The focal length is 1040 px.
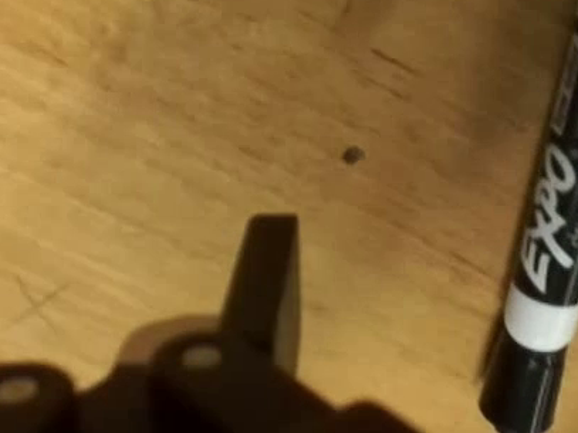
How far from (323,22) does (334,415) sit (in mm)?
127

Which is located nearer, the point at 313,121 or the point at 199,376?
the point at 199,376

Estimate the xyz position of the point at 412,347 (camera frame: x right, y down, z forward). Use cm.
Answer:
(3.0, 3.1, 25.4)

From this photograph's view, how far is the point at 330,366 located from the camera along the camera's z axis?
0.258 m

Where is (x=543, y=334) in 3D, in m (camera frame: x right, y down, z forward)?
(0.055, 0.025, 0.223)

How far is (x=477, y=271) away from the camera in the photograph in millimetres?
241

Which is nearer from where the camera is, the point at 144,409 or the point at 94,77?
the point at 144,409

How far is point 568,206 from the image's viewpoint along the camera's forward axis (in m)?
0.208

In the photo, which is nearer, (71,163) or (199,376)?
(199,376)

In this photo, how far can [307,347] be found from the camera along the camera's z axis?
25.6 centimetres

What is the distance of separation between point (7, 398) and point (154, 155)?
0.412 ft

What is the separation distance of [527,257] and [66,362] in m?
0.116

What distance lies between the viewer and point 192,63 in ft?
0.722

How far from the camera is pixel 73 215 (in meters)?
0.241

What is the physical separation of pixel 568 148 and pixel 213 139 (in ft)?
0.251

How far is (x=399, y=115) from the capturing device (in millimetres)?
223

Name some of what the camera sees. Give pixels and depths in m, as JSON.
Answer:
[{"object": "marker", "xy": [577, 190], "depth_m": 0.206}]

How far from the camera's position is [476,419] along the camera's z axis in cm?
26.4
